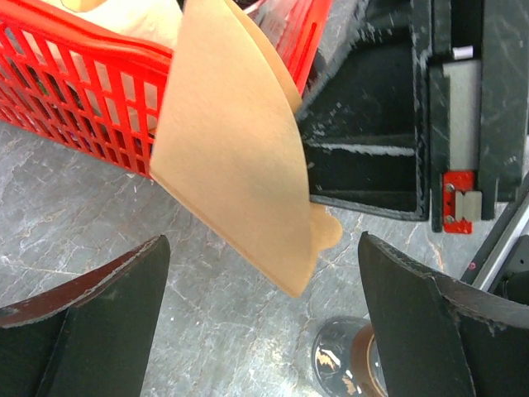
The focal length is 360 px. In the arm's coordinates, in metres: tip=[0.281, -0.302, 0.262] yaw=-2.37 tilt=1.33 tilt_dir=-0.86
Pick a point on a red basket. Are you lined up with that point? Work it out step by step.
Red basket: pixel (71, 83)
Going straight down, the gripper lands at: (210, 319)
Error right in the image ≈ -0.122 m
Error up in the image ≈ 0.136 m
Image right, in the arm's axes = (cos(yaw), sin(yaw)) = (cos(-2.37), sin(-2.37)) = (-0.717, -0.697)
Image up, in the arm's axes = (-sin(yaw), cos(yaw)) = (0.697, -0.717)
Move = error right · image right + error up · image up = -0.122 · (-0.717, -0.697) + 0.136 · (0.697, -0.717) = (0.182, -0.012) m
Goal = tip + move = (0.281, -0.302) + (0.182, -0.012) = (0.463, -0.314) m
Distance to move = √(0.182² + (-0.012)²) = 0.182 m
Lined up (within 0.02 m)? 0.182 ≥ 0.02, so no
